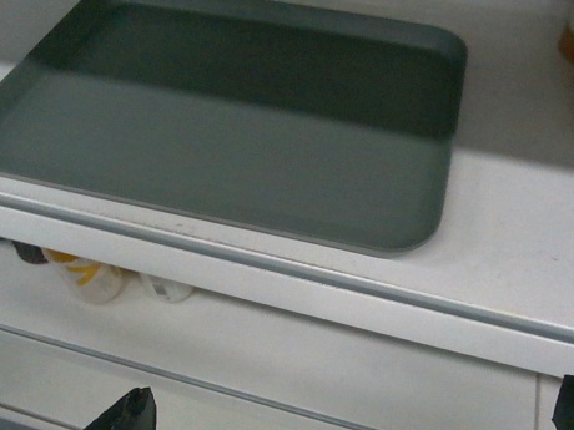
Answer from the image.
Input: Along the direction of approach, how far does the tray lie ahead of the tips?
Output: 31.9 cm
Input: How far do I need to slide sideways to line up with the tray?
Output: Left 7.6 cm
